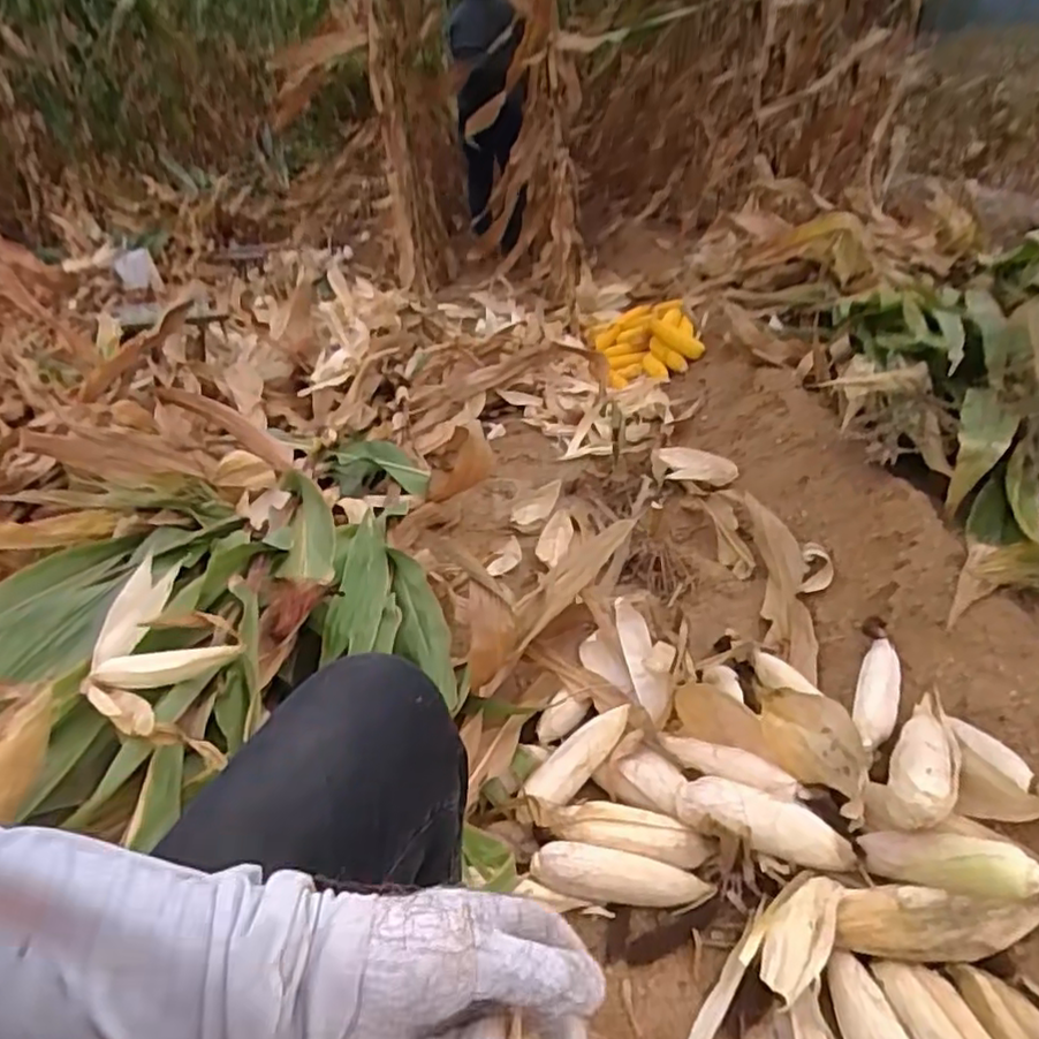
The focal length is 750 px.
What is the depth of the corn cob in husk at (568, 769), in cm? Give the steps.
Opposite edges: (630, 707), (528, 811)
True size: about 19.5 cm
Size in pixels = sqrt((630 - 528)^2 + (811 - 707)^2) = 146 px
Distance from the camera = focal length * true size / size in pixels = 750 * 19.5 / 146 = 100.2 cm
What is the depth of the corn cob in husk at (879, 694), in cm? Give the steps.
Opposite edges: (886, 637), (870, 754)
True size: about 16.4 cm
Size in pixels = sqrt((886 - 870)^2 + (754 - 637)^2) = 118 px
Distance from the camera = focal length * true size / size in pixels = 750 * 16.4 / 118 = 104.2 cm
